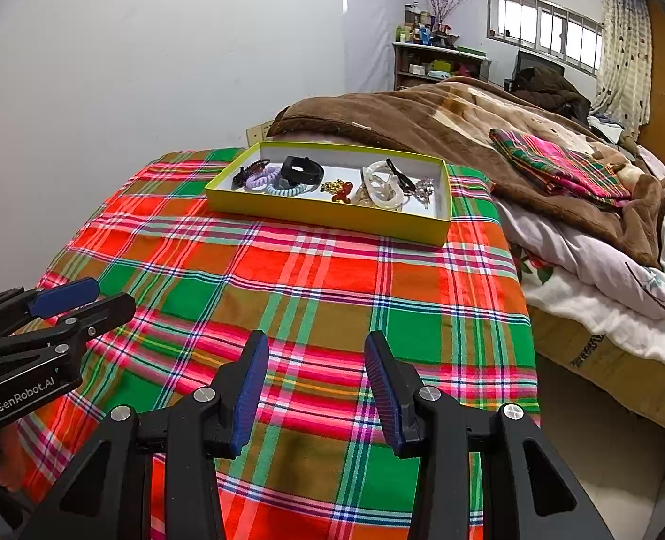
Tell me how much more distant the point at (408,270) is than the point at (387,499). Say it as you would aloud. Five inches.
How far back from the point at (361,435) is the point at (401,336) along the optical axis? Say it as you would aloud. Two inches.
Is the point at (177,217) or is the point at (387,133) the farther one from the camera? The point at (387,133).
